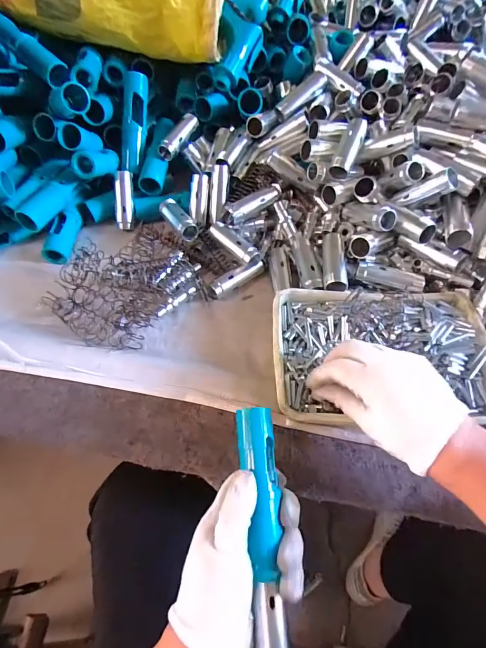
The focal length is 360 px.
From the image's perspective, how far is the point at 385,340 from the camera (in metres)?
0.361

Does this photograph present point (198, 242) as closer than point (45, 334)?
No

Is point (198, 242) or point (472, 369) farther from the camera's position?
point (198, 242)

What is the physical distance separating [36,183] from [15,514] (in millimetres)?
1009

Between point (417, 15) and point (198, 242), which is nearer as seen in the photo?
point (198, 242)

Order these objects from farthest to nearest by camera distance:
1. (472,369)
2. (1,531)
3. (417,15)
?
1. (1,531)
2. (417,15)
3. (472,369)

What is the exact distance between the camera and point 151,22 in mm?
427

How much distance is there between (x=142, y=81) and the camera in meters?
0.458

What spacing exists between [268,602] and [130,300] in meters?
0.295

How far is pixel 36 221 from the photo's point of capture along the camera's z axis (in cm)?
41.4

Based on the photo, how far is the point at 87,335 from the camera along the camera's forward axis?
14.66 inches

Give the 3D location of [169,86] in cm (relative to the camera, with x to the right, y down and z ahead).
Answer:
(-10.0, -32.6, 50.0)

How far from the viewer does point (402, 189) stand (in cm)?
40.1

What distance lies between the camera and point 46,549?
1.063 metres

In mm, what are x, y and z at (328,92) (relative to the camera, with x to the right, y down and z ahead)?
(108, -292, 461)

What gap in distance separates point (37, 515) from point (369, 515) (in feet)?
3.030

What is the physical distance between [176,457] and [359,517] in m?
0.681

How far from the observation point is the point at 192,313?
410mm

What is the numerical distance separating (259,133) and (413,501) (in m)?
0.443

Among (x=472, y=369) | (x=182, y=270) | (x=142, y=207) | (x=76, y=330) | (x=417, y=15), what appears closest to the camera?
(x=472, y=369)

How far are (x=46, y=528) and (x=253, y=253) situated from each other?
1.114 m

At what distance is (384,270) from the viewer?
0.381 m

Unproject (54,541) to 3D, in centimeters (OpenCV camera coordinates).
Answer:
(-55.6, 63.9, 107.2)
